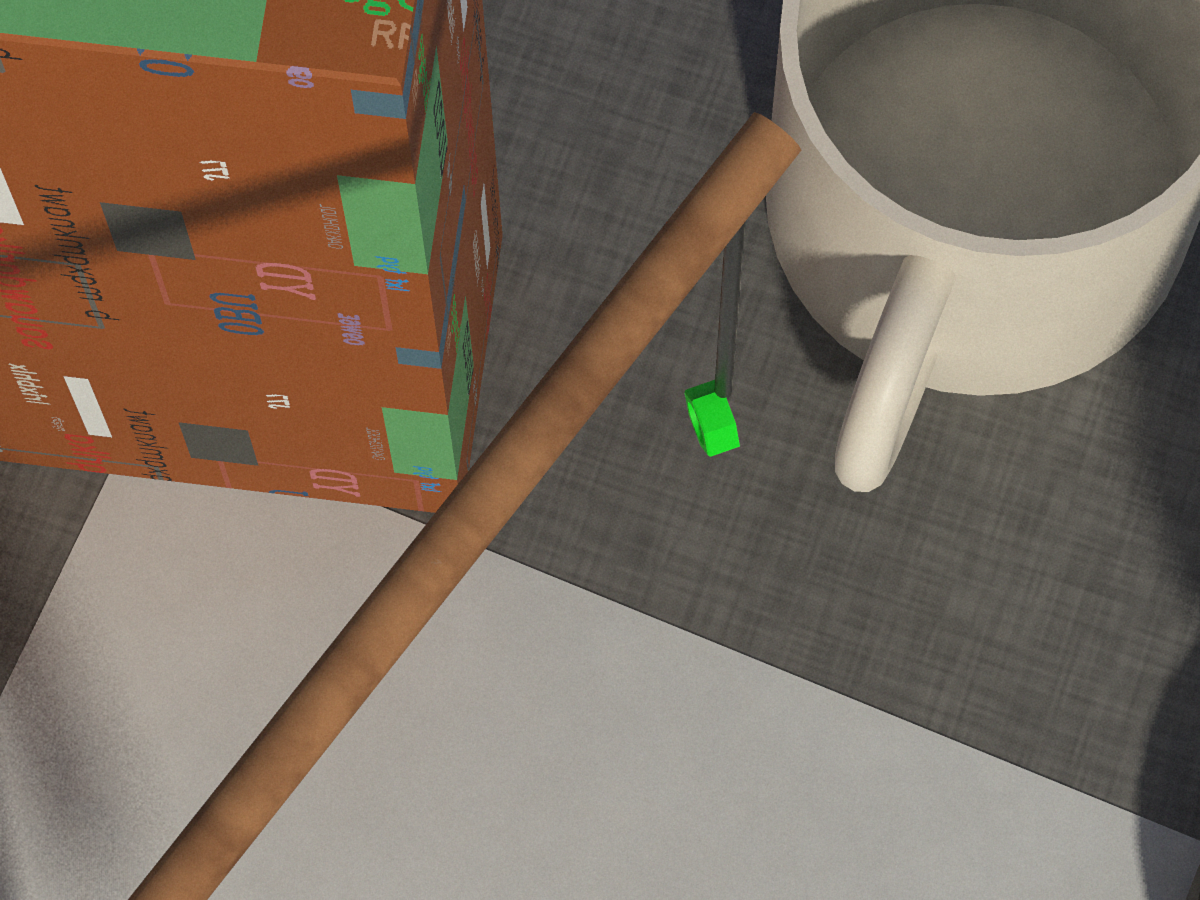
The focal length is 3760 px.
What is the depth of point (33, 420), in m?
0.703
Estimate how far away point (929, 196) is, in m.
0.743
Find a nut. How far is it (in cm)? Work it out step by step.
Pixel: (711, 419)
Edges: (699, 385), (724, 451)
Size in pixels = √((724 - 699)² + (451 - 385)²) = 71 px
Real size ≈ 1.1 cm
Depth = focal length × real size / size in pixels = 3760 × 1.1 / 71 = 58.3 cm
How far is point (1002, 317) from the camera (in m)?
0.692
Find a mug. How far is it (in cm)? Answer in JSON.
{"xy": [983, 163], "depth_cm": 74.5}
